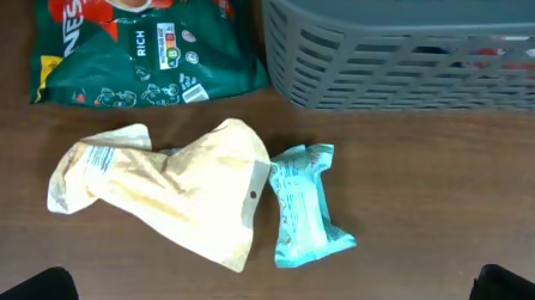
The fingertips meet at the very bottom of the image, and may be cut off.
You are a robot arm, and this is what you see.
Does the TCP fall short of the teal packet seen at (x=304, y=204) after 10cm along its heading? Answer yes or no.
Yes.

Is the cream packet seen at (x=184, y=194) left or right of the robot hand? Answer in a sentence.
It's left for the cream packet seen at (x=184, y=194).

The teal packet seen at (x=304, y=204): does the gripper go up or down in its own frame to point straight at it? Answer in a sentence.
Go down.

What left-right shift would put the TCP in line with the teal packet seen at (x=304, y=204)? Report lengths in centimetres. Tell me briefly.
1.6cm right or so.

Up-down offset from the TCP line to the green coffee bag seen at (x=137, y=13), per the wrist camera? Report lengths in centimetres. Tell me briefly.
2.8cm up.

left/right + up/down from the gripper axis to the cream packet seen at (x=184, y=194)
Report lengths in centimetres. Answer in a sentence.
Shift 10.1cm left and 13.4cm down.

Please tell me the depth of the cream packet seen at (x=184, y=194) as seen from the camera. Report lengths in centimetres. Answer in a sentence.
I'd say 38.2cm.

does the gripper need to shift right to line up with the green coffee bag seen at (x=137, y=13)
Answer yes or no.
No.

